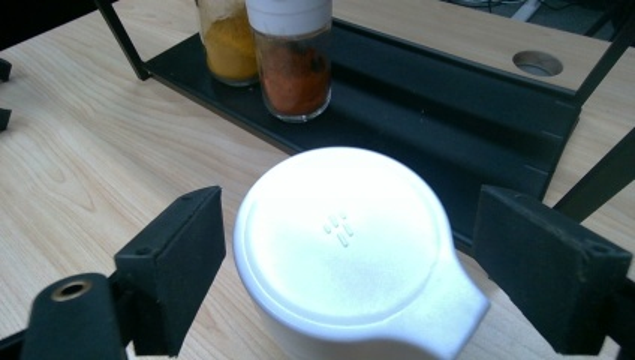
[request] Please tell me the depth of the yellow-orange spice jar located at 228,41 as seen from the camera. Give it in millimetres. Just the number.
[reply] 283
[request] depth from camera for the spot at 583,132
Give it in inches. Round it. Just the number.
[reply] 11
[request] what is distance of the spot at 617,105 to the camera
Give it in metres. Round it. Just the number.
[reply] 0.30
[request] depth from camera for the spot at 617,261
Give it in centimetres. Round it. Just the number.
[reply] 6
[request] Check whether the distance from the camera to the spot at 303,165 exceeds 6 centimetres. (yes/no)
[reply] Yes
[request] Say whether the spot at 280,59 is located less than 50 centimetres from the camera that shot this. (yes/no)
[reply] Yes
